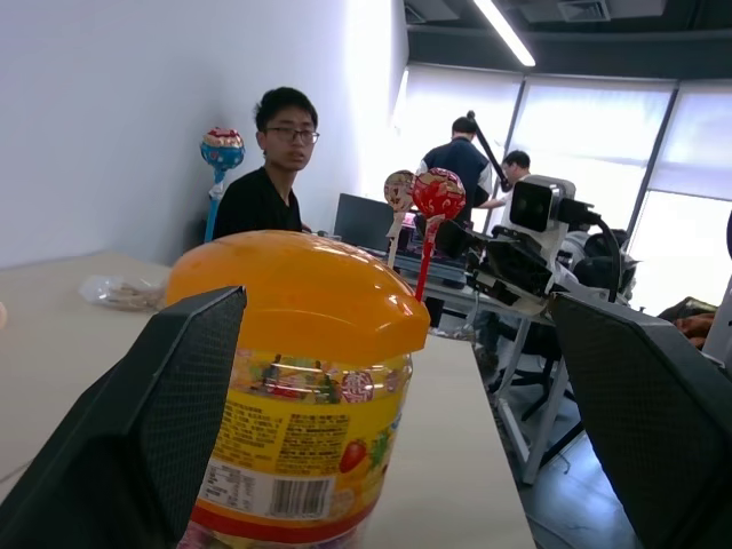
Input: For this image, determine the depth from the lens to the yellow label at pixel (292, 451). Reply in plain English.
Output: The distance from the camera to the yellow label at pixel (292, 451) is 17.7 centimetres.
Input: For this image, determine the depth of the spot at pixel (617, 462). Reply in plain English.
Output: The distance from the camera to the spot at pixel (617, 462) is 7.5 centimetres.
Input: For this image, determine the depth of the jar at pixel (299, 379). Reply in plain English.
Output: The distance from the camera to the jar at pixel (299, 379) is 17.7 centimetres.
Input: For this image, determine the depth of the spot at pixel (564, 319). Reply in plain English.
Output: The distance from the camera to the spot at pixel (564, 319) is 9.6 centimetres.
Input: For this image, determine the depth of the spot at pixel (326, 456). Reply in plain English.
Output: The distance from the camera to the spot at pixel (326, 456) is 18.3 centimetres.
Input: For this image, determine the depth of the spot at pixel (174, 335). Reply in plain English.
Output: The distance from the camera to the spot at pixel (174, 335) is 6.9 centimetres.
